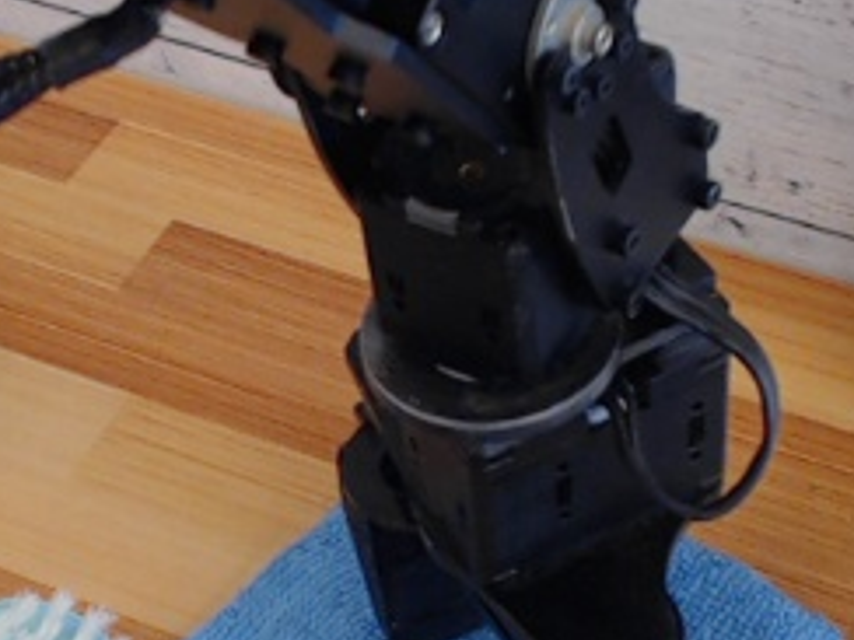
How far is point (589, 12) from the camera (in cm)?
27.7
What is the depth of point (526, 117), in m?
0.275
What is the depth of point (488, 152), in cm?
27.3
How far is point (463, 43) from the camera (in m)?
0.256
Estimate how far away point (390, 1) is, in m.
0.249
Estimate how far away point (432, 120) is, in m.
0.266
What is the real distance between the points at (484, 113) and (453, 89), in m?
0.010
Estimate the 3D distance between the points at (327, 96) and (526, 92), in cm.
2.6
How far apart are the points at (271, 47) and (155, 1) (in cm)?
1.6
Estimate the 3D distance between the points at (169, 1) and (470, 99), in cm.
3.9
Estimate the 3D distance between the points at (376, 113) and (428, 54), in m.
0.028
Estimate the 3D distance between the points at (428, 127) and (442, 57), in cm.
2.0
